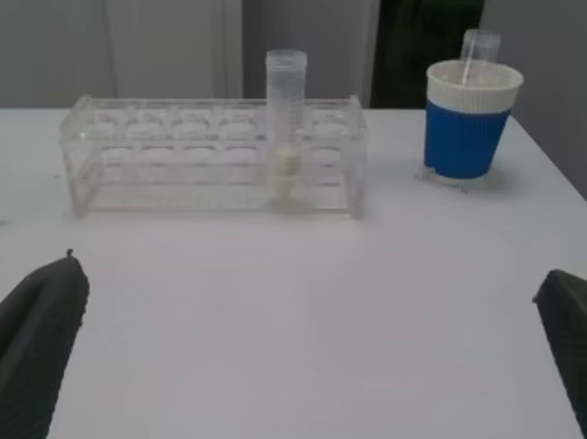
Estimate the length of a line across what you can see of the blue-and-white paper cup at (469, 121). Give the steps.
True size ≈ 6.4 cm
Edge pixels: (427, 120), (506, 123)
Size in the image = √((506 - 427)² + (123 - 120)²) = 79 px
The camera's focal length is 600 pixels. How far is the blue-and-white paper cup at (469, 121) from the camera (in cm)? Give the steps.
Depth = focal length · true size / size in the image = 600 · 6.4 / 79 = 48.6 cm
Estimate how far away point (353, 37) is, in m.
1.151
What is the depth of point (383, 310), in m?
0.391
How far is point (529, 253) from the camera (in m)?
0.440
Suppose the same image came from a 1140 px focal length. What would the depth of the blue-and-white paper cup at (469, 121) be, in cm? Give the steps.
Depth = focal length · true size / size in the image = 1140 · 6.4 / 79 = 92.4 cm
